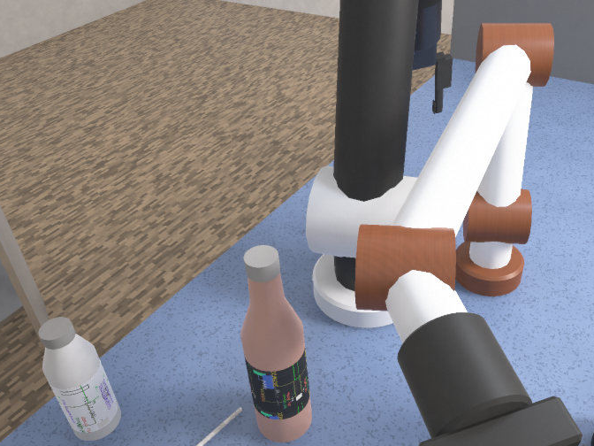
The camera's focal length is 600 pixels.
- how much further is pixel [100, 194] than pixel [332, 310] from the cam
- around 1.421 m
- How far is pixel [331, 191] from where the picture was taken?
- around 0.693 m
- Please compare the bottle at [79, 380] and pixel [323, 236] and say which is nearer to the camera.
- the bottle at [79, 380]
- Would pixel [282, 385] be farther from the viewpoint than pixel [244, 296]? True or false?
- false
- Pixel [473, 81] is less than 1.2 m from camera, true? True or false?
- true
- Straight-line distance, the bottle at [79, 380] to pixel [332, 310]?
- around 0.302 m
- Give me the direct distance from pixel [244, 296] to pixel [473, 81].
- around 0.408 m
